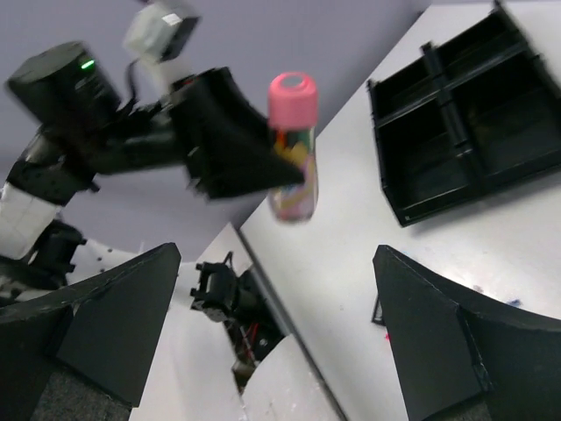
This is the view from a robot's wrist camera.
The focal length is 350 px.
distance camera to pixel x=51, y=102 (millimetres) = 272
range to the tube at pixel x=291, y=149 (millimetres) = 298
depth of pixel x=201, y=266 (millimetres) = 602
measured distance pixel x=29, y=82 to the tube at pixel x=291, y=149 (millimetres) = 211
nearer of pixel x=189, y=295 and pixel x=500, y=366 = pixel x=500, y=366
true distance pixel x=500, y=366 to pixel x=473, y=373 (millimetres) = 10
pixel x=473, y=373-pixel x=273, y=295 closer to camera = pixel x=473, y=373
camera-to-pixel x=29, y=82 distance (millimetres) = 262
